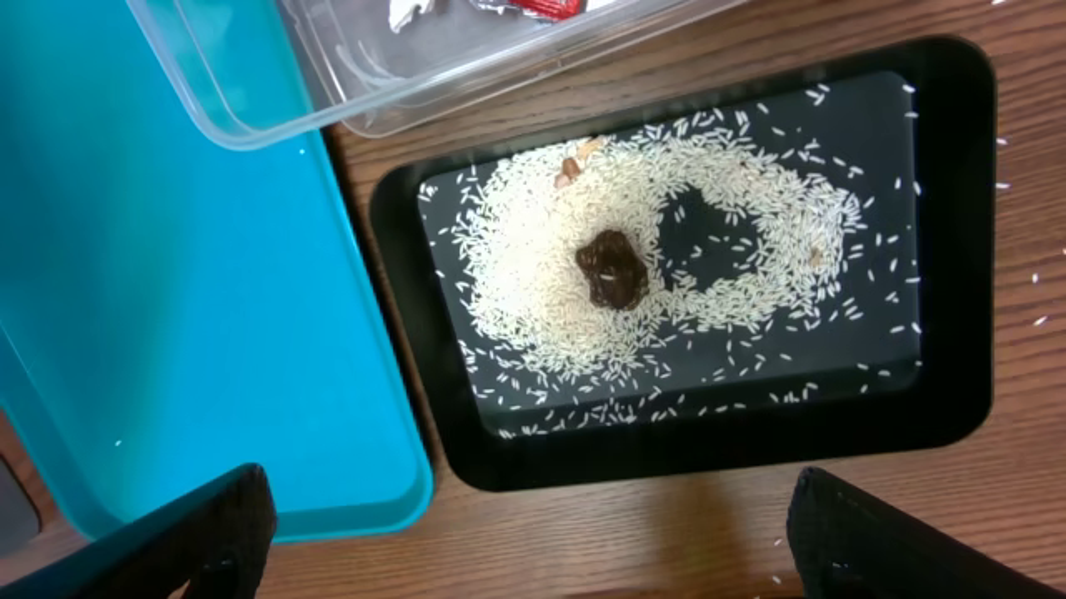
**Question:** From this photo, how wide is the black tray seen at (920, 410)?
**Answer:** About 0.200 m.

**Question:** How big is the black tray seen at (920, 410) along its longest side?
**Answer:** About 0.289 m.

